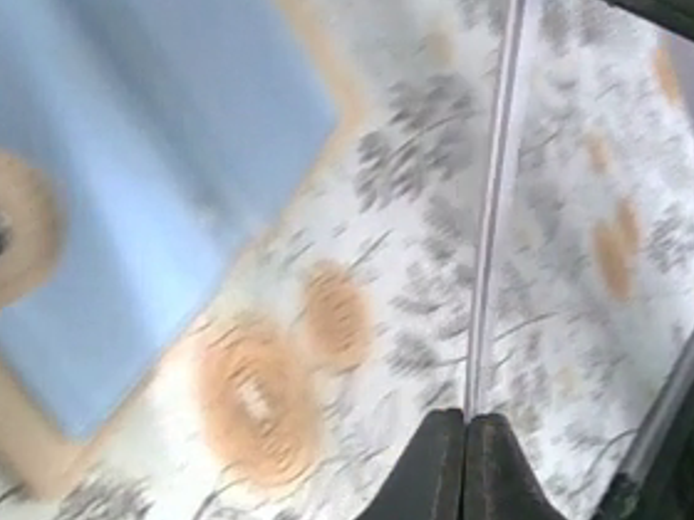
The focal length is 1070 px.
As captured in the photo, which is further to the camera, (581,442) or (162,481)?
(581,442)

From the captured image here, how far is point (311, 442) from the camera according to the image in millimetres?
262

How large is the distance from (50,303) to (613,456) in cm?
26.9

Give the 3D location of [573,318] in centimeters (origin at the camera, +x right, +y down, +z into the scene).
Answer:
(9.1, 2.3, 41.7)

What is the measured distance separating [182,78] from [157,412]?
7.7 centimetres

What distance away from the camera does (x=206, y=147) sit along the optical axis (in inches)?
9.88

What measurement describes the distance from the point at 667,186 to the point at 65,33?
1.399ft

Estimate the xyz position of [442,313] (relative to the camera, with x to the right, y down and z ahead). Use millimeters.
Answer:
(31, 17, 334)

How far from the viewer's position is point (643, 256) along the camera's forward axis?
1.672 ft

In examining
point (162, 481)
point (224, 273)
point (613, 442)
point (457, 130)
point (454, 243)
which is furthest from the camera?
point (613, 442)

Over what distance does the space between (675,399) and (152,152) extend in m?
0.329

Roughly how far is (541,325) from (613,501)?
7.3 cm

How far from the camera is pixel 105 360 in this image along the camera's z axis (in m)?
0.210

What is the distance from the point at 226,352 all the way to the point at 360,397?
5.0 centimetres

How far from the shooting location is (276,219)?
10.80 inches

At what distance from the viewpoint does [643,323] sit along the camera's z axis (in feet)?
1.581

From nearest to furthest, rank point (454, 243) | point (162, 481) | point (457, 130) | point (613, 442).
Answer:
point (162, 481)
point (454, 243)
point (457, 130)
point (613, 442)

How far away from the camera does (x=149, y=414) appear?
22.3 cm

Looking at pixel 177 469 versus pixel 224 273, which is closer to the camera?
pixel 177 469

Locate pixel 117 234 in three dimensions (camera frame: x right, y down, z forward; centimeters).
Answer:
(-4.5, -0.5, 22.1)

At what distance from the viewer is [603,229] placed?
476 mm

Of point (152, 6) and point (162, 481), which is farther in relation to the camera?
point (152, 6)

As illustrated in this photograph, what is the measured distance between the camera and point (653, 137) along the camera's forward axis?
58.4 cm
